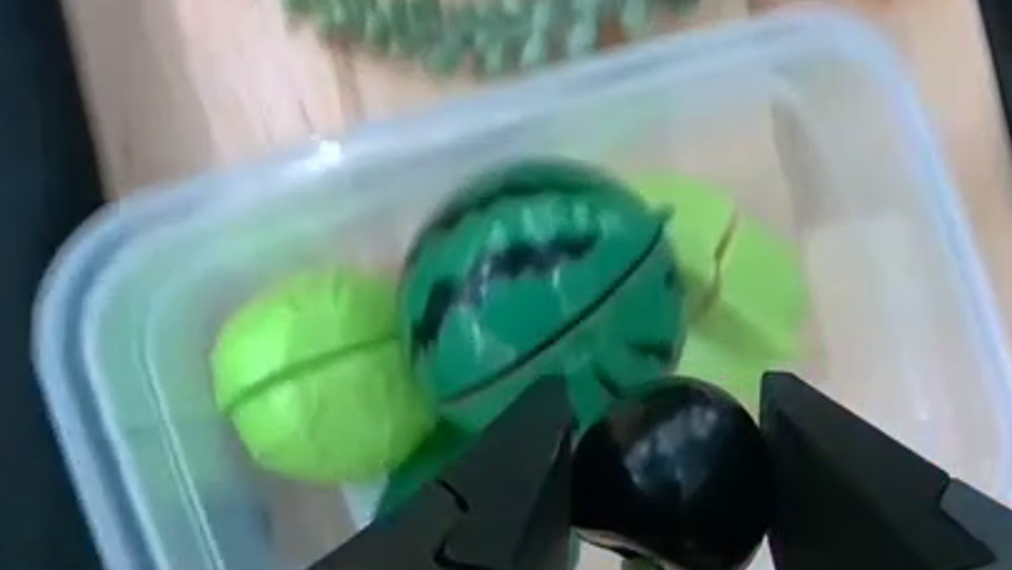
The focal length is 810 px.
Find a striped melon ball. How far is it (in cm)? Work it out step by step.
Location: (540, 286)
Edge pixels: (402, 300), (680, 288)
Size in pixels = sqrt((680 - 402)^2 + (300 - 288)^2) = 278 px
True size ≈ 5.6 cm
Depth = focal length * true size / size in pixels = 810 * 5.6 / 278 = 16.3 cm
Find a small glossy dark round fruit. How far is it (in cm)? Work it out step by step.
Location: (668, 458)
Edge pixels: (641, 556), (716, 387)
Size in pixels = sqrt((716 - 641)^2 + (556 - 387)^2) = 185 px
True size ≈ 2.2 cm
Depth = focal length * true size / size in pixels = 810 * 2.2 / 185 = 9.6 cm
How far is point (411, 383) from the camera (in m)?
0.182
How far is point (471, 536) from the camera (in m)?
0.063
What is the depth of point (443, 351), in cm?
15.7
